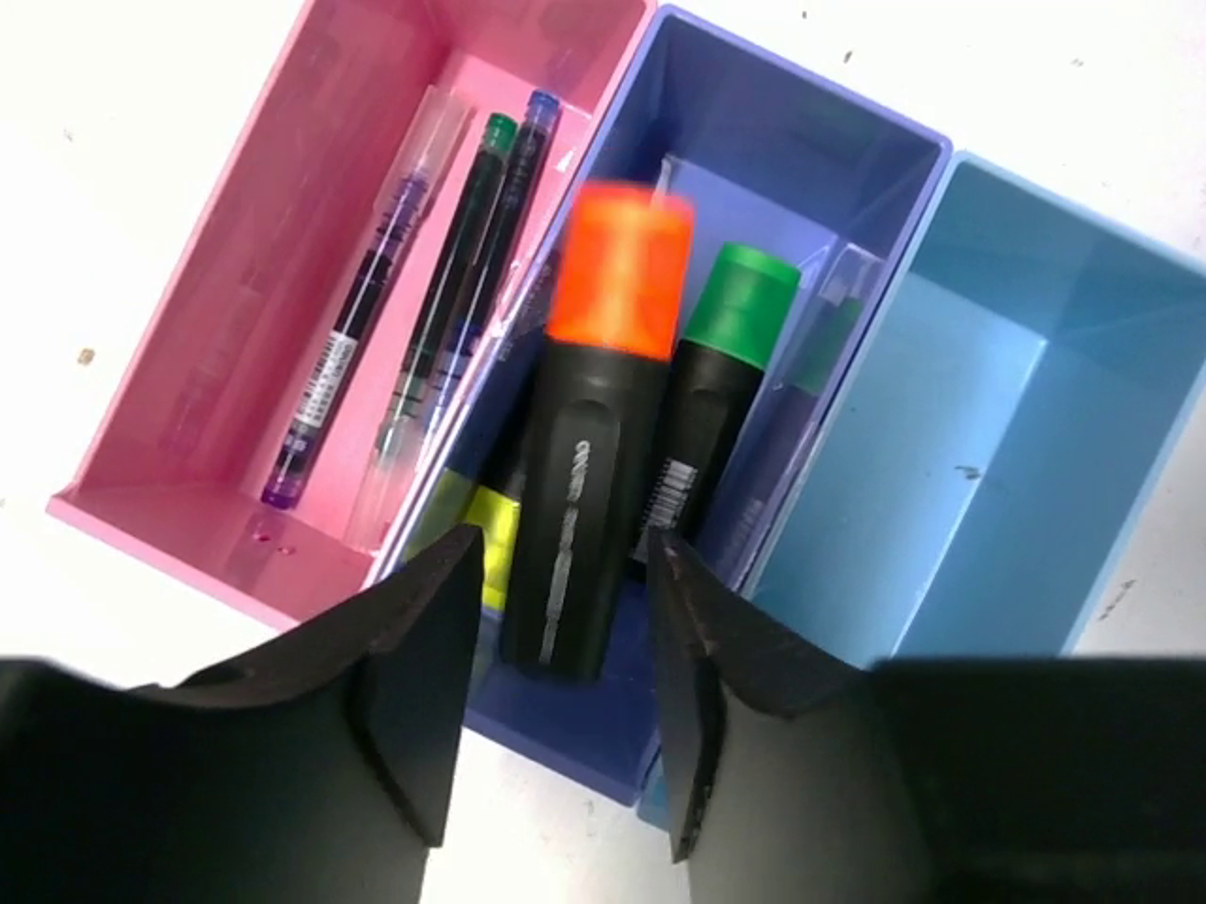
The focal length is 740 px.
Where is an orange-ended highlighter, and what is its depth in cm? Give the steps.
Position in the image: (613, 319)
Opposite edges: (532, 418), (650, 441)
Apparent size = sqrt((650 - 532)**2 + (441 - 418)**2) = 120 px
Real size ~ 2.8 cm
Distance = focal length * real size / apparent size = 740 * 2.8 / 120 = 17.3 cm
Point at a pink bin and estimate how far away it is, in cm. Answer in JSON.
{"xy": [181, 452], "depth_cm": 20.0}
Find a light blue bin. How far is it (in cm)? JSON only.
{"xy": [1014, 400], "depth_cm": 23.2}
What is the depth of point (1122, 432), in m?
0.180
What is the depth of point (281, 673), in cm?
7.5
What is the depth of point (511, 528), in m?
0.219
